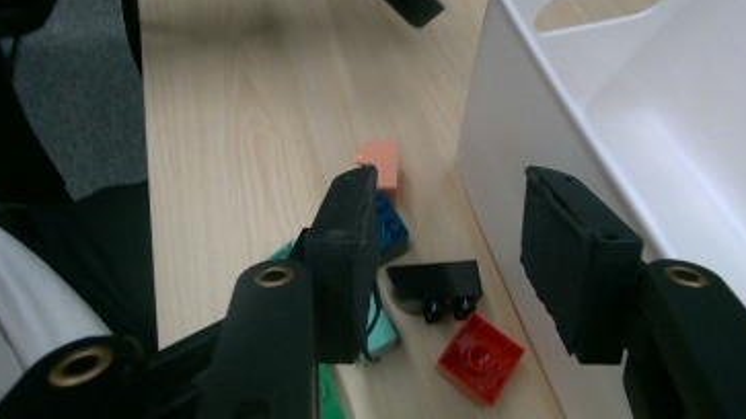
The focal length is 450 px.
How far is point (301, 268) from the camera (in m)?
0.070
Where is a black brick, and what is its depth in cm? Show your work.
Location: (436, 290)
Opposite edges: (395, 296), (481, 288)
Size in the image = √((481 − 395)² + (296 − 288)²) = 86 px
Physical size ≈ 4.4 cm
Depth = focal length × physical size / size in the image = 450 × 4.4 / 86 = 23.0 cm
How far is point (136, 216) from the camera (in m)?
0.338
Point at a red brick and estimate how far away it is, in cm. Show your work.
Location: (481, 358)
Opposite edges: (460, 389), (501, 332)
Size in the image = √((501 − 460)² + (389 − 332)²) = 70 px
Physical size ≈ 3.4 cm
Depth = focal length × physical size / size in the image = 450 × 3.4 / 70 = 21.9 cm
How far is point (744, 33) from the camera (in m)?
0.250
